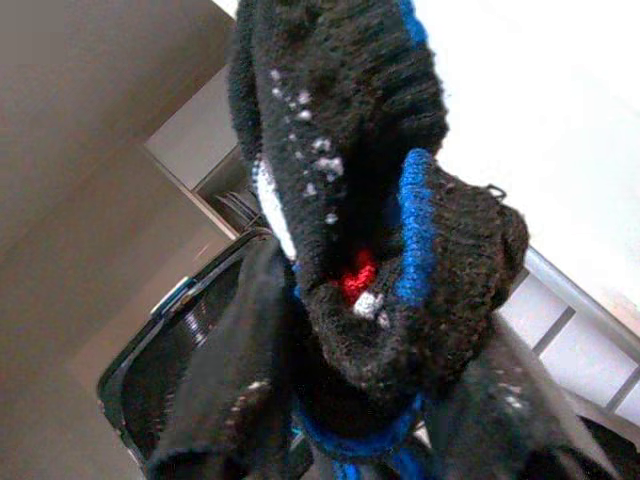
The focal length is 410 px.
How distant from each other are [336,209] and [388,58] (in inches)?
1.09

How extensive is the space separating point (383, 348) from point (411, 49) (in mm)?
50

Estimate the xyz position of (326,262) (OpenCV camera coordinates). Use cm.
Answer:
(0.1, 0.4, 6.6)

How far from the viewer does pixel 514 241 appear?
0.210 feet

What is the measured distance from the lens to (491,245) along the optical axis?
62 mm

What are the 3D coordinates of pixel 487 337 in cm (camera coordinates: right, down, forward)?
(2.5, 1.5, 6.0)

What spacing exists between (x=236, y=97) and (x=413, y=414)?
2.63 inches

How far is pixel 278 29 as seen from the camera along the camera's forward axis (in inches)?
2.75

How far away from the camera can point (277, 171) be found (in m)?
0.068

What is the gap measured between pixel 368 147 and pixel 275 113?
0.054 feet

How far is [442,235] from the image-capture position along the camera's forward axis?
0.061 m

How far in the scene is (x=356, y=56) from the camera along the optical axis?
0.068 m

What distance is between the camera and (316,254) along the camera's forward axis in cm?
6.6

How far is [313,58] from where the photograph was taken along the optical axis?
6.8 cm

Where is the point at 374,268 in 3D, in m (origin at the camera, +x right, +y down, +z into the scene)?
(0.009, 0.005, 0.065)

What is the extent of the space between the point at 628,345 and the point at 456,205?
38.5cm

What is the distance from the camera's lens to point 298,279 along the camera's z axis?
0.221 ft
